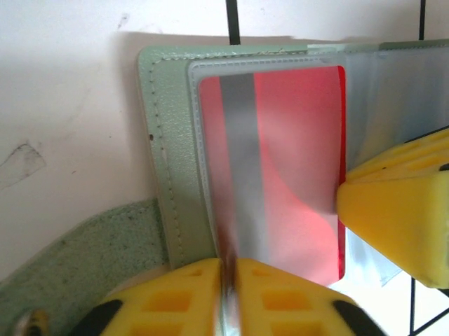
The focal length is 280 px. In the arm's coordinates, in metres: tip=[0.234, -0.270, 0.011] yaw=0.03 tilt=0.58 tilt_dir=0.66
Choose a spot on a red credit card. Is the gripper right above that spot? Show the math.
Red credit card: pixel (294, 161)
Going straight down, the gripper lands at: (227, 270)
Offset right in the picture: about 0.025 m
Offset up in the picture: about 0.036 m
Picture right, in the arm's axes = (cos(yaw), sin(yaw)) = (cos(0.03), sin(0.03)) = (1.000, 0.030)
Picture up, in the arm's axes = (-sin(yaw), cos(yaw)) = (-0.030, 1.000)
Move = offset right * picture right + offset up * picture up = 0.025 * (1.000, 0.030) + 0.036 * (-0.030, 1.000) = (0.024, 0.037) m
Target = tip + move = (0.234, -0.270) + (0.024, 0.037) = (0.258, -0.233) m
Distance to move = sqrt(0.024^2 + 0.037^2) = 0.044 m
Lined up (within 0.02 m)? 0.044 >= 0.02, so no
